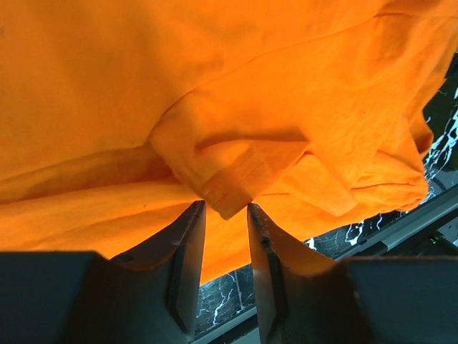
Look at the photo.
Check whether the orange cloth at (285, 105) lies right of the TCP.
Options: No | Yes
Yes
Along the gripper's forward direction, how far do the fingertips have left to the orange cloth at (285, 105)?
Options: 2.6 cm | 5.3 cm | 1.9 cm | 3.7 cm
5.3 cm
